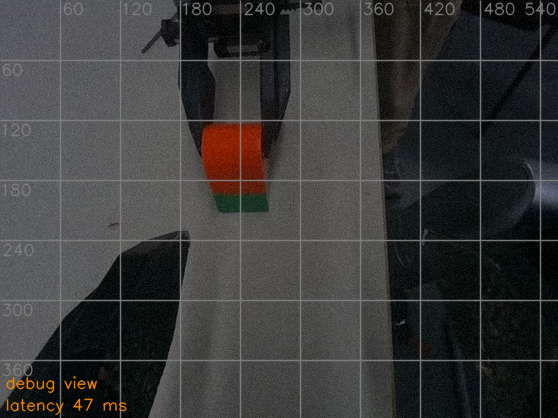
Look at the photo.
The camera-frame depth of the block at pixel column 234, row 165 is 176 mm.
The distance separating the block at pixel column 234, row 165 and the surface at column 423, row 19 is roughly 683 mm.
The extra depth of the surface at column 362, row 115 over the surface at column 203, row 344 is 74 mm.
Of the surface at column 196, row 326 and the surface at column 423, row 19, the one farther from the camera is the surface at column 423, row 19.
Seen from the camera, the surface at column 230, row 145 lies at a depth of 171 mm.
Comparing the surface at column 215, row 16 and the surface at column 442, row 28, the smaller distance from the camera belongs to the surface at column 215, row 16.
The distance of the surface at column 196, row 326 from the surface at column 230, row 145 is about 95 mm.
